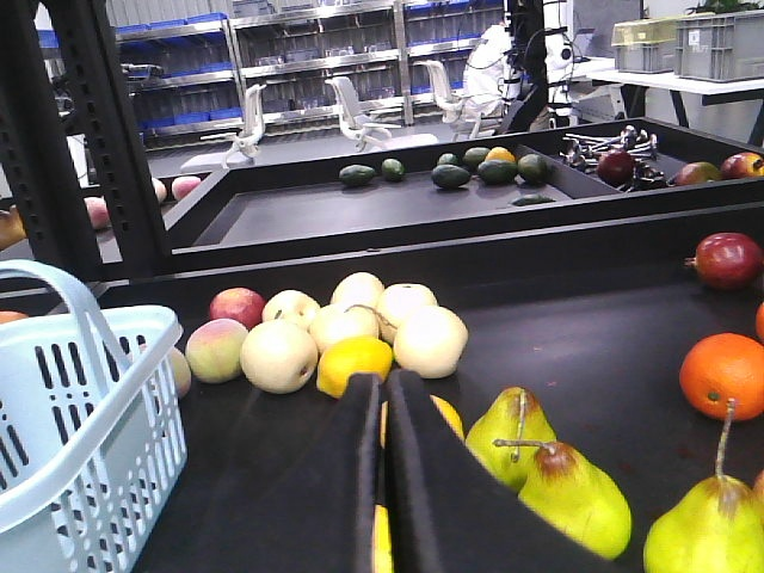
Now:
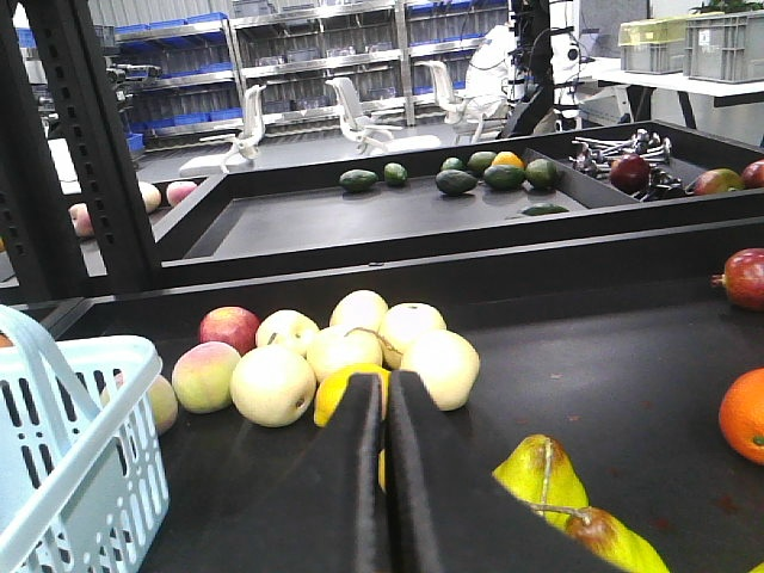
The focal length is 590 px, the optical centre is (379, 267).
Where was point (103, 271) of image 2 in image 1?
[117, 258]
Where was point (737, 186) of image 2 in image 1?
[715, 178]
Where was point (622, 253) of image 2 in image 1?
[603, 239]
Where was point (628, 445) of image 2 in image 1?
[599, 405]
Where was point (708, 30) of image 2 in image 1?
[697, 30]
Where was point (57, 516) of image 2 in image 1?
[98, 449]
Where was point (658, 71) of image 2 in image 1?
[650, 70]
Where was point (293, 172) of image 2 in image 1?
[294, 167]
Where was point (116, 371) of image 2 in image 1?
[139, 338]
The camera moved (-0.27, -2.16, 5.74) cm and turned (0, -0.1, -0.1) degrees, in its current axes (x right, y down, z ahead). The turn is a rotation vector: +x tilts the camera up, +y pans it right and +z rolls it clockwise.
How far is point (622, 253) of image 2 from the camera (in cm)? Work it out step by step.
Same point in image 1: (603, 239)
Lens distortion: small
Corrected for the turn = (603, 239) rotated by (0, 0.1, 0.1) degrees = (604, 239)
Parallax in x = 604 - 622 = -18 px
Pixels from centre = 604 - 379 = 225 px
Depth = (focal length * move right - pixels from centre * move ahead) / parallax = (590 * (-0.27) - 225 * 5.74) / (-18) = (-159.3 - 1291.5) / (-18) = -1450.8 / (-18) = 80.6 cm
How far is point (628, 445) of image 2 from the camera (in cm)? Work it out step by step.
Same point in image 1: (599, 405)
Lens distortion: small
Corrected for the turn = (599, 405) rotated by (0, 0.1, 0.1) degrees = (600, 405)
Parallax in y = 405 - 445 = -40 px
Pixels from centre = 405 - 267 = 138 px
Depth = (focal length * move down - pixels from centre * move ahead) / parallax = (590 * (-2.16) - 138 * 5.74) / (-40) = (-1274.4 - 792.12) / (-40) = -2066.52 / (-40) = 51.7 cm
